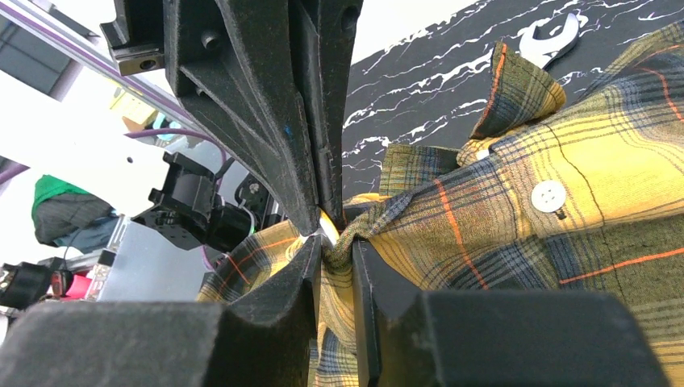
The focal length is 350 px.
Query: Straight-line check: does the garment at column 454, row 226 lie within 2.7 cm of the fingertips? True or false?
Result: false
Query: Does a move to the right take the gripper toward the white button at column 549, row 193? True or false?
Result: true
